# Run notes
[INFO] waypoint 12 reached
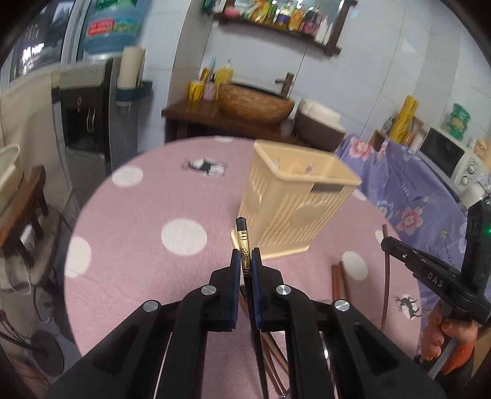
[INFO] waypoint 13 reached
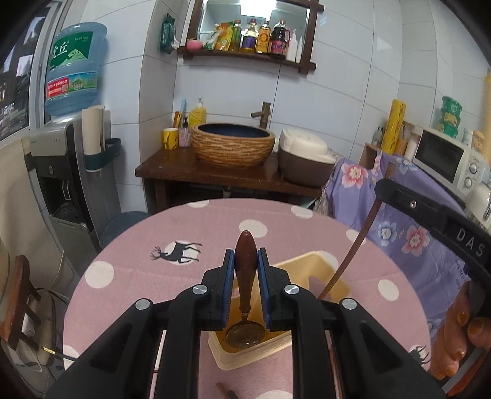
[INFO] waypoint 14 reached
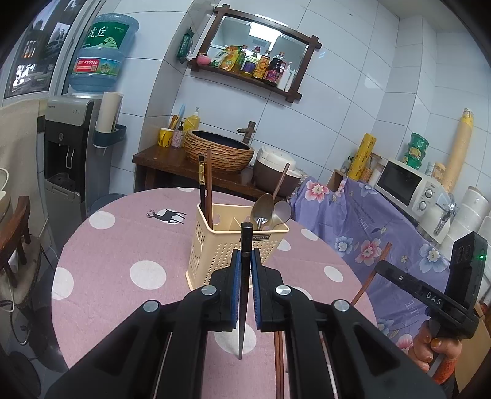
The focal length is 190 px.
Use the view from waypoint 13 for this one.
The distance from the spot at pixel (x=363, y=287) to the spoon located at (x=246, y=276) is 37.4 cm.
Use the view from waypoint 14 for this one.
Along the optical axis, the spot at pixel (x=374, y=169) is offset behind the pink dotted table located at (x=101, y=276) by 83.2 cm.
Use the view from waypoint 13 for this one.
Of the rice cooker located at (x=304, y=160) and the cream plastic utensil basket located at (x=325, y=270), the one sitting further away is the rice cooker.
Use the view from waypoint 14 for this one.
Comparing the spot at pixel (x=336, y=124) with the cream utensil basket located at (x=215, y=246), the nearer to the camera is the cream utensil basket located at (x=215, y=246).
